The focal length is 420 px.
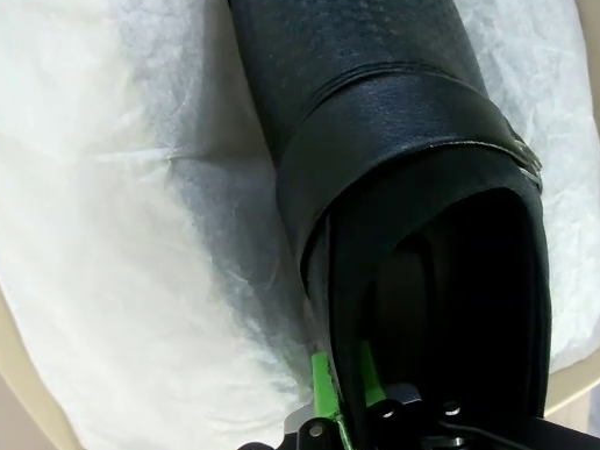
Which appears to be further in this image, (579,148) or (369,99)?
(579,148)

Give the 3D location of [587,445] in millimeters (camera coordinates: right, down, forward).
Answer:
(66, 50, 71)

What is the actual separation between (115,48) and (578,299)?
0.741 feet

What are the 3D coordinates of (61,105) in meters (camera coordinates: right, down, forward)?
(-0.095, -0.048, 0.145)

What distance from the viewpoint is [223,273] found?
0.463 feet

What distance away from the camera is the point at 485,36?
145 millimetres

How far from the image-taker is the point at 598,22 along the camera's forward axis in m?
0.154

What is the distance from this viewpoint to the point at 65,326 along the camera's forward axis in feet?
0.695

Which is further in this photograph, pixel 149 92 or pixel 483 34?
pixel 483 34

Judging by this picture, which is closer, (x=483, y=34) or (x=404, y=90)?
(x=404, y=90)

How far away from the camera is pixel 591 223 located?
16.6cm

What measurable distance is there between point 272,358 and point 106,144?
10.0 centimetres

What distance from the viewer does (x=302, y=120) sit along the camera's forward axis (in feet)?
0.352

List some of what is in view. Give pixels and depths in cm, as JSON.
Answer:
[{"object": "shoe", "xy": [373, 99], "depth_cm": 9.5}]

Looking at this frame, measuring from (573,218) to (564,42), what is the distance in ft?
0.258

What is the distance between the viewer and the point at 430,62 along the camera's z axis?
0.335ft

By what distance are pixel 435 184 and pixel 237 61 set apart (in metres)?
0.080

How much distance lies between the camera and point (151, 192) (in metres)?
0.137
